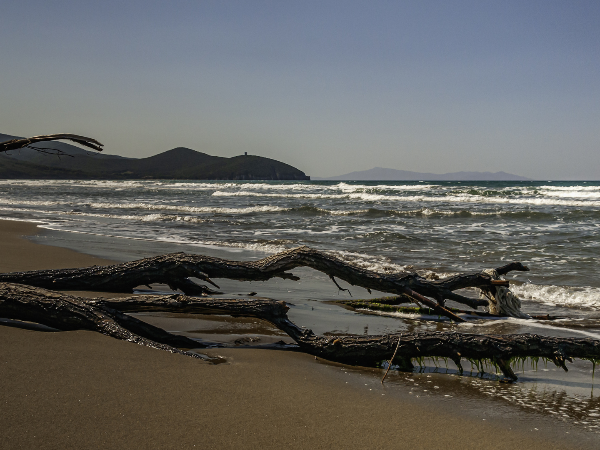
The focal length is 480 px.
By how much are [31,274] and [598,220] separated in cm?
1641

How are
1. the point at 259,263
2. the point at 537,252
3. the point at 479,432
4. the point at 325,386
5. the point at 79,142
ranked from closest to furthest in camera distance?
the point at 479,432
the point at 325,386
the point at 79,142
the point at 259,263
the point at 537,252

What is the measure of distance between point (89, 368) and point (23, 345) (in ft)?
2.23

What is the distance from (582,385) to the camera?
3166mm

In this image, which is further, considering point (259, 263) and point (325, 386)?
point (259, 263)

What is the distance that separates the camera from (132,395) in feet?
8.59

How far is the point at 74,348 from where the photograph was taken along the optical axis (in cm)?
327

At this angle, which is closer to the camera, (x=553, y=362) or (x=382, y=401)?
(x=382, y=401)

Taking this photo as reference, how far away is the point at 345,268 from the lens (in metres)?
4.46

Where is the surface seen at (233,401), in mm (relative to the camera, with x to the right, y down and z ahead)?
(-361, 968, 2625)

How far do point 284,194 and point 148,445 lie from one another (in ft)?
111

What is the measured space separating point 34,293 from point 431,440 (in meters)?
3.00

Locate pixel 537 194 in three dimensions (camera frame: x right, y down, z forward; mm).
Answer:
(16403, -2080, 32042)

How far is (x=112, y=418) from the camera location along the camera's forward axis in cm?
236

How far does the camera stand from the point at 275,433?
7.55 feet

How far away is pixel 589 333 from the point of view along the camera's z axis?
4.50m

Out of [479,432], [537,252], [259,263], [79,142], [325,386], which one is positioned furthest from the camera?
[537,252]

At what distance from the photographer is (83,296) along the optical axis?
4.89 m

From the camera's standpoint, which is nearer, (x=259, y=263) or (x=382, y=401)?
(x=382, y=401)

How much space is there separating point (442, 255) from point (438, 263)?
941 millimetres

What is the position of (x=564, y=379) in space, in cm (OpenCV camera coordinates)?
(186, 109, 327)

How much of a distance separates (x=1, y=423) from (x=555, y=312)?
5.40 m

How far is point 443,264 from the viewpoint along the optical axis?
813cm
